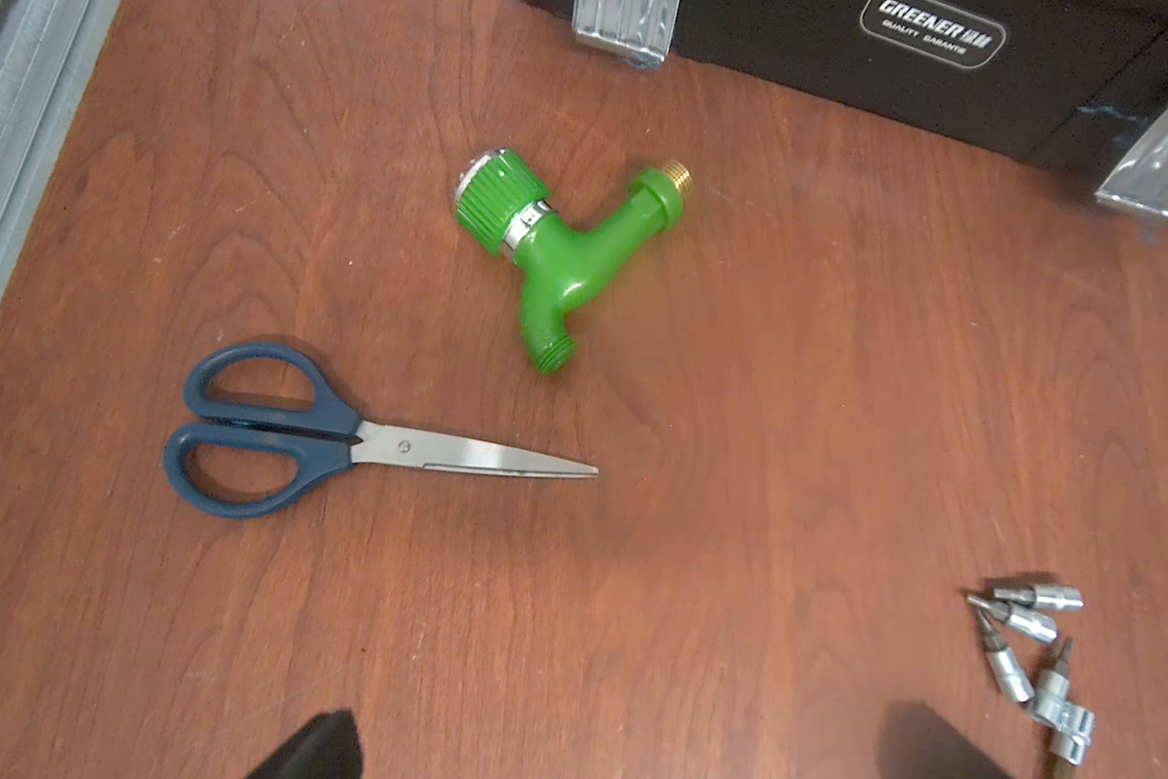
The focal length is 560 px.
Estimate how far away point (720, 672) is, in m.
0.222
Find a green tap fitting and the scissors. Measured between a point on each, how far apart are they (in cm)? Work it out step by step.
Green tap fitting: pixel (567, 262), depth ≈ 23.4 cm
Scissors: pixel (329, 440), depth ≈ 22.4 cm
Gap in the image plane ≈ 11.6 cm
Depth gap = 23.4 - 22.4 = 1.0 cm
Straight-line distance = √(gap in the image plane² + depth gap²) = √(11.6² + 1.0²) = 11.6 cm
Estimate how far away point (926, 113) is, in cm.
28.2
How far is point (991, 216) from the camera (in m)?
0.286
